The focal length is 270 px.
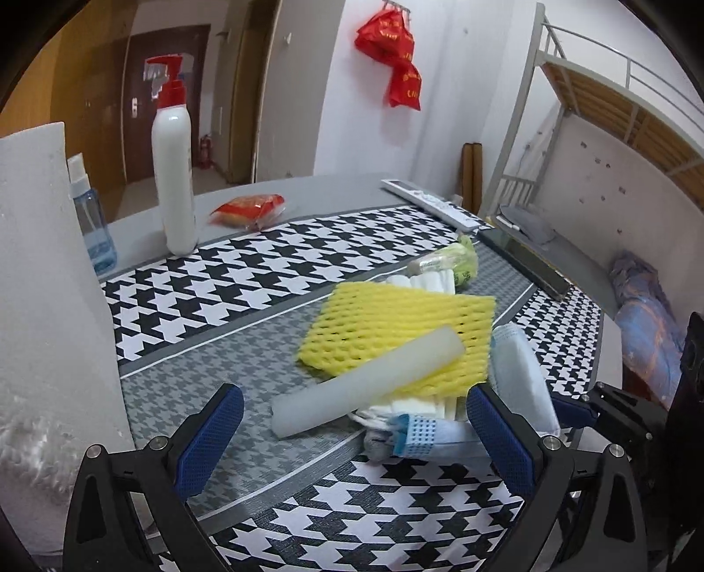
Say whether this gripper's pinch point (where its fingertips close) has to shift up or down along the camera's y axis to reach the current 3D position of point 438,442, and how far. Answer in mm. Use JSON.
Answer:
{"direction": "down", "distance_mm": 24}

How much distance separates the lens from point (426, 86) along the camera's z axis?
3.996ft

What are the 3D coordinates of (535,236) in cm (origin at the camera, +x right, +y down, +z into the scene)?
(103.0, -39.6, 125.7)

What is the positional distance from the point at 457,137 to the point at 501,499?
2.24m

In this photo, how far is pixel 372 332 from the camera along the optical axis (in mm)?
156

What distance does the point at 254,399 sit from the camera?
0.14m

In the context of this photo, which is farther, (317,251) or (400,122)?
(400,122)

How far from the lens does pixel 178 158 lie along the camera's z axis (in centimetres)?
16.9

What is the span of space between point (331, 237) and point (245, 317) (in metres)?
0.14

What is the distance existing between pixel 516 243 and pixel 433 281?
0.955ft

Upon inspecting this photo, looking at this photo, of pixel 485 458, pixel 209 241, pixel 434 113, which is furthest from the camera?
pixel 434 113

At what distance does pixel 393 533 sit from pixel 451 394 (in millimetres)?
81

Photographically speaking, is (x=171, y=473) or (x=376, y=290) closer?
(x=171, y=473)

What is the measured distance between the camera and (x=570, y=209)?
148.4 cm

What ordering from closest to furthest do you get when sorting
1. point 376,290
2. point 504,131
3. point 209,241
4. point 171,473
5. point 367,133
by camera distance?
point 171,473 → point 376,290 → point 209,241 → point 367,133 → point 504,131

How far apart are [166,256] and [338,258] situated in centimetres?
18.0

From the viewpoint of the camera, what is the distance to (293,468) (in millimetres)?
120

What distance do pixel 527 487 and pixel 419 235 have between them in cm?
32.7

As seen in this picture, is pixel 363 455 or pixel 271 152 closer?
pixel 363 455

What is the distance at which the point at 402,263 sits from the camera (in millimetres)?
280

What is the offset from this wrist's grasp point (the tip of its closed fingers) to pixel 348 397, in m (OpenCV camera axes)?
(-0.003, 0.012, 0.002)

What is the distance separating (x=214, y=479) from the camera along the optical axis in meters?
0.10

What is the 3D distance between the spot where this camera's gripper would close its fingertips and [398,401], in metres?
0.03

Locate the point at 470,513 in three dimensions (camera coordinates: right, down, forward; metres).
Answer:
(0.065, 0.117, 0.109)

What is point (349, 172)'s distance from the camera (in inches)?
54.35

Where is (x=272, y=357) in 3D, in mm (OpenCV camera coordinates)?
(-54, 33, 169)

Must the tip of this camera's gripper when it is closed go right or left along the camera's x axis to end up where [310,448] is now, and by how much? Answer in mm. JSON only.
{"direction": "left", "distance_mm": 23}
